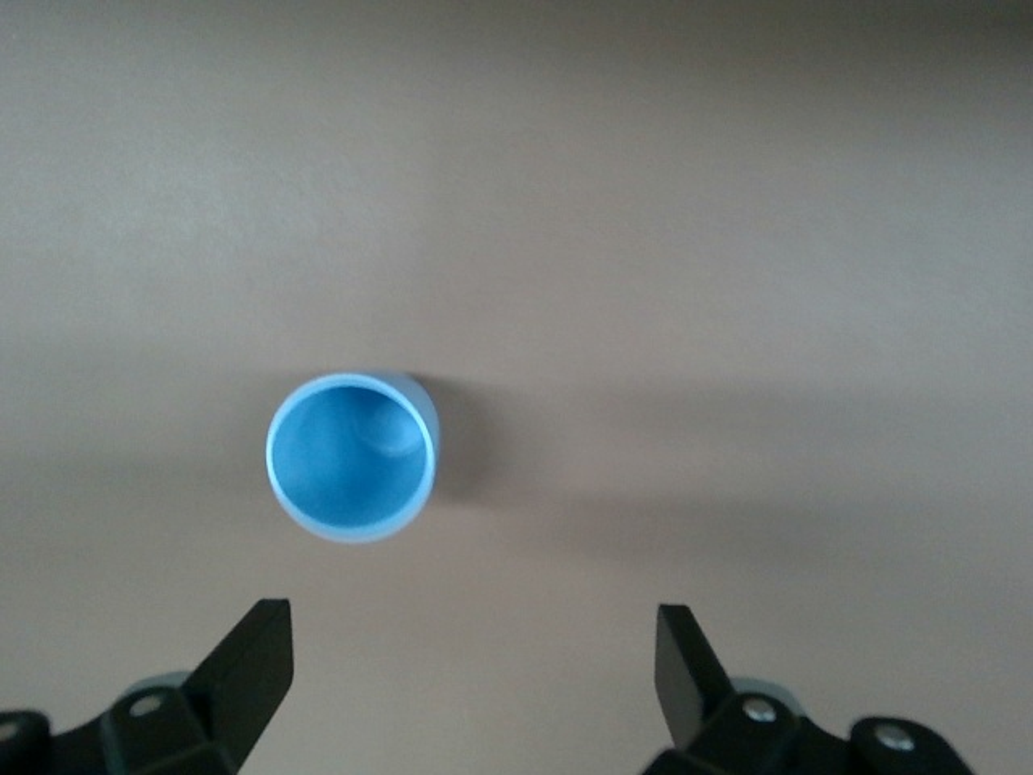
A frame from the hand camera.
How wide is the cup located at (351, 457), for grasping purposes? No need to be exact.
81 mm
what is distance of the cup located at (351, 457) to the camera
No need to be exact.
374 mm
